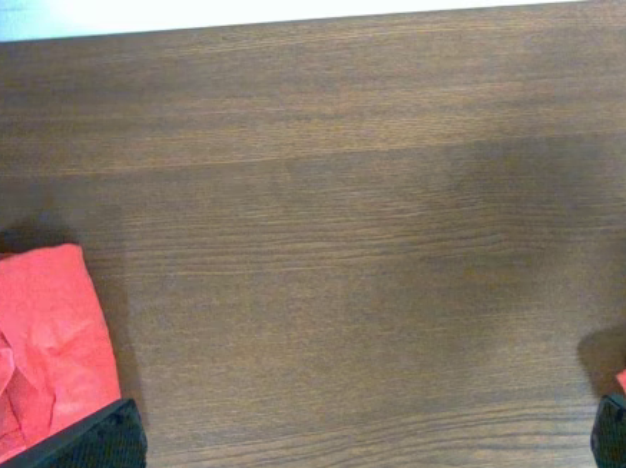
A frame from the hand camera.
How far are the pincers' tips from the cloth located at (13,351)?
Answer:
Around 36.9 cm.
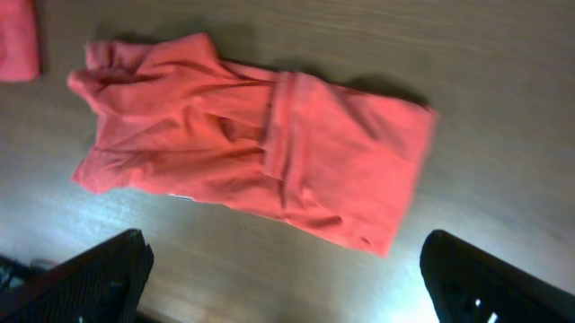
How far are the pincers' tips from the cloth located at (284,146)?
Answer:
Around 25.7 cm.
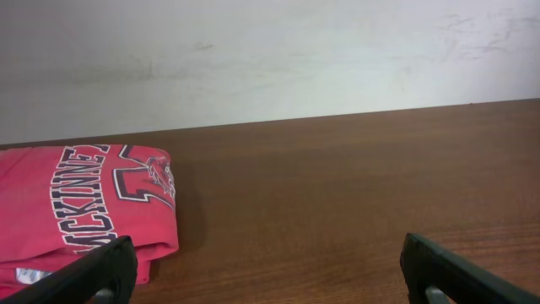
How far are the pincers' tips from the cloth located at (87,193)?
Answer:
Around 26.8 cm.
